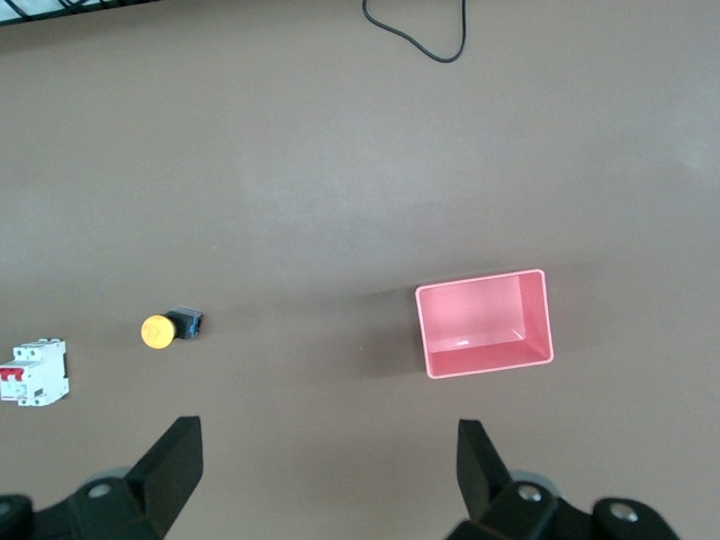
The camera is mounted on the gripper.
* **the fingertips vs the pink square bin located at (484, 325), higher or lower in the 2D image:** lower
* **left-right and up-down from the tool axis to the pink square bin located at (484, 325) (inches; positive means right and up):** [6.7, -2.1]
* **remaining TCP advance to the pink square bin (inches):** 15.3
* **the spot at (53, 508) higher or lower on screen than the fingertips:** lower
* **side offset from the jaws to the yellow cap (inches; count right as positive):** -8.7
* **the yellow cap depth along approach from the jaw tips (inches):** 13.2
